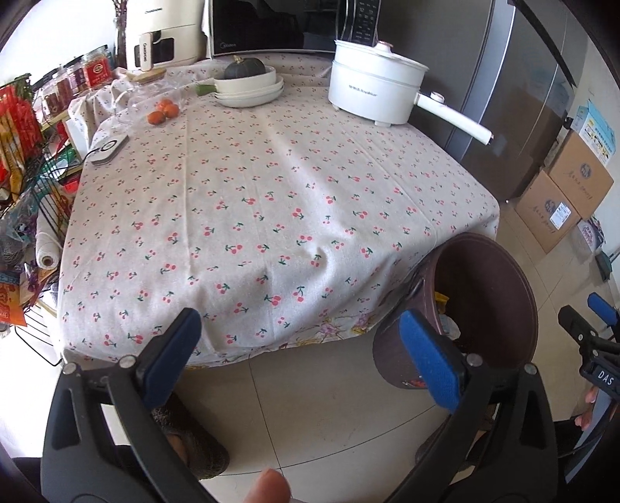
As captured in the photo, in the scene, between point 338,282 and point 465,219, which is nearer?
point 338,282

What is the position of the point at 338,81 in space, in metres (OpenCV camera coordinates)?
(0.089, -0.368, 0.447)

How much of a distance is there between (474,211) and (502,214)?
83.9 cm

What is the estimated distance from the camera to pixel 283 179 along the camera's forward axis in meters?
0.327

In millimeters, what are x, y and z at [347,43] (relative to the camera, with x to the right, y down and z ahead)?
(100, -427, 366)

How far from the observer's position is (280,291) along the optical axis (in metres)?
0.241

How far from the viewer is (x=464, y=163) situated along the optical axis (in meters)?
0.536

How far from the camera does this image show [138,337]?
183 millimetres

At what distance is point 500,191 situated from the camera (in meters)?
0.750

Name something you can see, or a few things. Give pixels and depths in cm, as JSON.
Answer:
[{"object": "brown trash bin", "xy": [492, 310], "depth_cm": 35.1}, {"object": "white electric pot", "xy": [374, 87], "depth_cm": 40.5}, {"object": "cherry-print tablecloth", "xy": [271, 201], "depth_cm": 29.7}, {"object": "squash", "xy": [245, 68], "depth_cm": 41.8}]

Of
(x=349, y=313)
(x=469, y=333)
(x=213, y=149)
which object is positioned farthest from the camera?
(x=469, y=333)

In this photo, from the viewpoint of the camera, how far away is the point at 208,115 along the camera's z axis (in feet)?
1.465

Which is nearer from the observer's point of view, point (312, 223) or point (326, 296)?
point (326, 296)

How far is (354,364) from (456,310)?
0.865 ft

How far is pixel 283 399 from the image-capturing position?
41.2 cm

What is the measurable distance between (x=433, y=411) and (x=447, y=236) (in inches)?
17.17

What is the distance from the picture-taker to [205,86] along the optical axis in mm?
425
